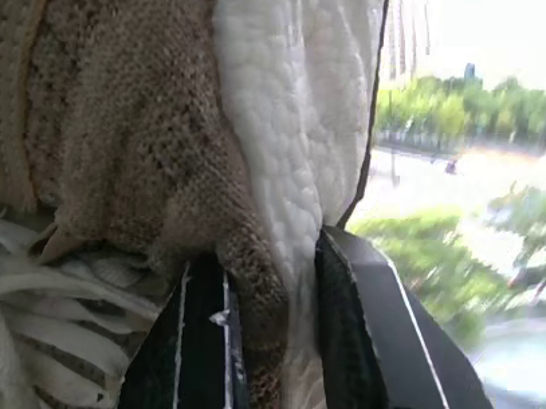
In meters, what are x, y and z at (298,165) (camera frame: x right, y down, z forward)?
(0.004, -0.006, 0.082)

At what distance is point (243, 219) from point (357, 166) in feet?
0.122

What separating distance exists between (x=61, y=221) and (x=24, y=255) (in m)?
0.015

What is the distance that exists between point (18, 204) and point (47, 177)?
0.042 feet

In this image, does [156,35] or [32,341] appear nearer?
[156,35]

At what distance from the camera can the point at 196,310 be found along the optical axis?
0.226 ft

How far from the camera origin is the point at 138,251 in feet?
0.295

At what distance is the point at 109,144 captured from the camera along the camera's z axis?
0.078 metres

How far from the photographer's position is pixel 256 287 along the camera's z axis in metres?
0.079

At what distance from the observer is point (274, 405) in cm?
9.4

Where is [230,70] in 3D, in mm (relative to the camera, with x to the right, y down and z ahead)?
(-6, -19, 72)

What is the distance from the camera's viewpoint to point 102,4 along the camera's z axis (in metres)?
0.070

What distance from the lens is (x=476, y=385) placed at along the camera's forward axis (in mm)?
66

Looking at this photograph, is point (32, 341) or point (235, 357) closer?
point (235, 357)

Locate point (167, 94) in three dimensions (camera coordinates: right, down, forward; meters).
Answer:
(-0.015, -0.015, 0.072)

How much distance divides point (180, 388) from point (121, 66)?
44 millimetres

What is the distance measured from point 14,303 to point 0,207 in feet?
0.063

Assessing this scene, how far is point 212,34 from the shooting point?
71mm

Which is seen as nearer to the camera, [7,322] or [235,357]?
[235,357]

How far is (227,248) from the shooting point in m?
0.077
